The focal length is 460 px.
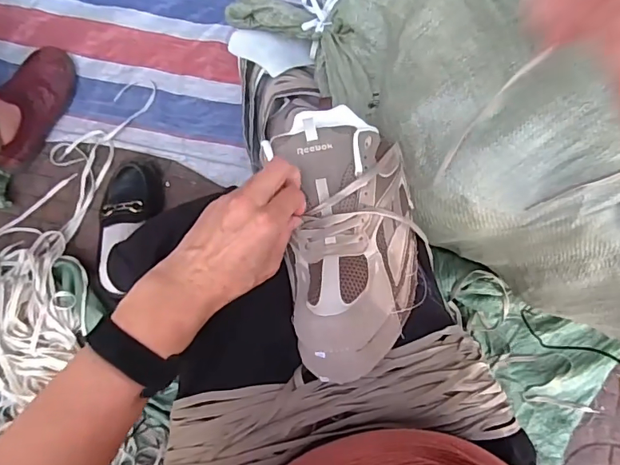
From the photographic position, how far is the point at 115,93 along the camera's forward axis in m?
0.890

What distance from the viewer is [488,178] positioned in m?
0.494

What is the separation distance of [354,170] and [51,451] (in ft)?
1.006

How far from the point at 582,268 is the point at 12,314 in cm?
84.2

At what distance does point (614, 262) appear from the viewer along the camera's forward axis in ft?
1.657

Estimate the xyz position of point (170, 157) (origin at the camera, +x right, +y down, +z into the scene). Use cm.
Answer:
(-25.6, -13.8, 86.4)

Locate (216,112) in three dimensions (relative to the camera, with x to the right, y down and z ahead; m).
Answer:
(-0.173, -0.224, 0.865)

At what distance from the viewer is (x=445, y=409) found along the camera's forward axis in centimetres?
39.7

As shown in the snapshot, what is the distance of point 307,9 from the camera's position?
66.4 cm

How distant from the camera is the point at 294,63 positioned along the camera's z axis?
2.355ft

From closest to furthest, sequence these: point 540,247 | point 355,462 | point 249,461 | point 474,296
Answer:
1. point 355,462
2. point 249,461
3. point 540,247
4. point 474,296

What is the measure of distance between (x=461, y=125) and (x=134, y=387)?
400 millimetres

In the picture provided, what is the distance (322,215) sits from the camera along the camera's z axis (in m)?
0.423

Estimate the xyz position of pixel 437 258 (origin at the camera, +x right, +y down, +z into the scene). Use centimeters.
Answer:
(20.7, 4.2, 72.3)

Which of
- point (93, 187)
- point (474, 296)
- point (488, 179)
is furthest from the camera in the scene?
point (93, 187)

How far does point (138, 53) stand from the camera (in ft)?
2.931

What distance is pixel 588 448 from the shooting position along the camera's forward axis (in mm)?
741

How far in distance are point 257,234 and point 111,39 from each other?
29.38 inches

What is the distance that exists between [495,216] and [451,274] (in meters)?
0.213

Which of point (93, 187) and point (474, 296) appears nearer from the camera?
point (474, 296)

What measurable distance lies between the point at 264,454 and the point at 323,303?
0.141m

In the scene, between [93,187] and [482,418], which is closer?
[482,418]
